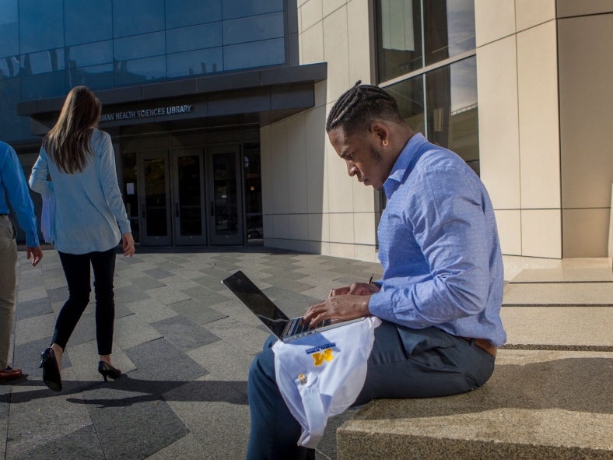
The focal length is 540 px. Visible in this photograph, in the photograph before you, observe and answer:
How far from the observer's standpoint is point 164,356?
14.3 ft

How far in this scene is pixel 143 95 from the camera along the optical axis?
13181 millimetres

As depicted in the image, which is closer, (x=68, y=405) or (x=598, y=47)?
(x=68, y=405)

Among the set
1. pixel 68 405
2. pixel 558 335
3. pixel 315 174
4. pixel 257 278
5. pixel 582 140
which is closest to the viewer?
pixel 558 335

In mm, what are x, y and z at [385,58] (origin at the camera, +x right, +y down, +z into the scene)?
(1509, -3262, 10197)

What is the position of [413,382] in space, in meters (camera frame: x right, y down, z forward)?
(0.33, 0.47, 1.67)

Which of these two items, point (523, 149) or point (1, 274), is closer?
point (1, 274)

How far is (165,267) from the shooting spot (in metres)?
9.90

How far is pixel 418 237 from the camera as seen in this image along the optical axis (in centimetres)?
165

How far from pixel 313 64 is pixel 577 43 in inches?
234

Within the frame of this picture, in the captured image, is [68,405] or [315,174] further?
[315,174]

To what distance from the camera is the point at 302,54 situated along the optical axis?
482 inches

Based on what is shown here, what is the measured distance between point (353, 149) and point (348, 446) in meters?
0.96

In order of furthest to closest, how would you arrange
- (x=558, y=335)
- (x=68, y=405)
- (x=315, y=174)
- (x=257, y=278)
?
1. (x=315, y=174)
2. (x=257, y=278)
3. (x=68, y=405)
4. (x=558, y=335)

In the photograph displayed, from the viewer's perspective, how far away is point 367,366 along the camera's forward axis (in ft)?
5.34

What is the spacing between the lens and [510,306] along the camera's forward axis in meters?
3.73

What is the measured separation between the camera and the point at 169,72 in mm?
14119

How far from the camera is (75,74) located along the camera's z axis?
50.9 feet

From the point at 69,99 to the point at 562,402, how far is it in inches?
138

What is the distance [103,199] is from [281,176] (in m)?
9.55

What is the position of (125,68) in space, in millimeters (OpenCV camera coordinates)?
(-4713, -4234, 14718)

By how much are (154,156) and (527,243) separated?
11.3m

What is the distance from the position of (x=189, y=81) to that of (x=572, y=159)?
878 cm
